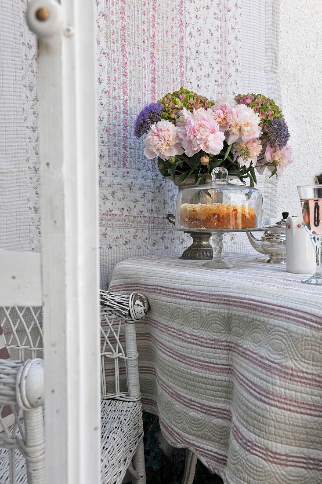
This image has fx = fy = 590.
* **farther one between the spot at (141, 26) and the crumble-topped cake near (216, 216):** spot at (141, 26)
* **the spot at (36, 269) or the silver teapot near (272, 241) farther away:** silver teapot near (272, 241)
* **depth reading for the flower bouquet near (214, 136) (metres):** 1.8
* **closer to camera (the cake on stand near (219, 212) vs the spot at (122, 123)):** cake on stand near (219, 212)
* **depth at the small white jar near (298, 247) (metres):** 1.7
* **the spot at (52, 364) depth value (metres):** 1.0
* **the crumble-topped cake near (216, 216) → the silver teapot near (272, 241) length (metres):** 0.3
